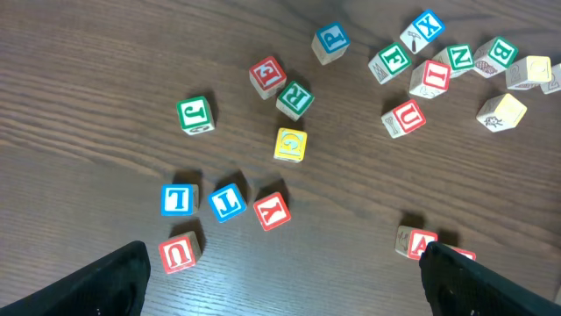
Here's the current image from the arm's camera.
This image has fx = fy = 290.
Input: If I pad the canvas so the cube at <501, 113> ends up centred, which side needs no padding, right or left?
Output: left
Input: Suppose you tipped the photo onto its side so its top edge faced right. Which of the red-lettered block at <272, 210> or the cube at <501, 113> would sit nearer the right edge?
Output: the cube
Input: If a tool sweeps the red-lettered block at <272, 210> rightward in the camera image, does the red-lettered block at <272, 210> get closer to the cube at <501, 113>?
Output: yes
